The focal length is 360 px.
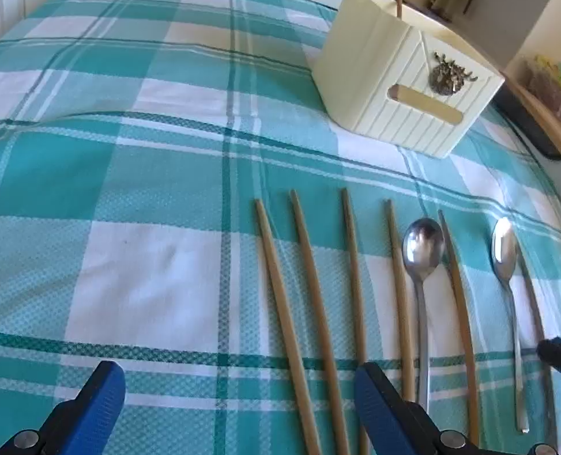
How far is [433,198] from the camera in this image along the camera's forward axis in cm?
31.6

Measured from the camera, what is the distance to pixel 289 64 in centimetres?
39.4

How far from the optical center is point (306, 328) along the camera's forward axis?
0.623ft

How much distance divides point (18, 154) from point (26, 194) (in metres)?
0.039

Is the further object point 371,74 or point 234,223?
point 371,74

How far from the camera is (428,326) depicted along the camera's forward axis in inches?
8.65

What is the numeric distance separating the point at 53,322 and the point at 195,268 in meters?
0.082

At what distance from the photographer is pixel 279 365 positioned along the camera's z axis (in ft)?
0.561

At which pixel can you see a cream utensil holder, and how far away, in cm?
(402, 76), 28.5 cm

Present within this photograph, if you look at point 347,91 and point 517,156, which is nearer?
point 347,91

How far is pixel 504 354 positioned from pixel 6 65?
521 millimetres

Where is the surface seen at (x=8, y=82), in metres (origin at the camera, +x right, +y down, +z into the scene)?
(-0.239, -0.144, 0.235)

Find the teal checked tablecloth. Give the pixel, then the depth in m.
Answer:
(66, 213), 0.182 m

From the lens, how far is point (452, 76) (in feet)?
0.923

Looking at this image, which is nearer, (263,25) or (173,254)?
(173,254)

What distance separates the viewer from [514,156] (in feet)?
1.669

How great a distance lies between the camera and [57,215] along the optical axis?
0.179 meters

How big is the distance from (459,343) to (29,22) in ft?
1.912

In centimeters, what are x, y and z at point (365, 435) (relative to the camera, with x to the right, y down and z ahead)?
(4.8, 10.6, 15.9)
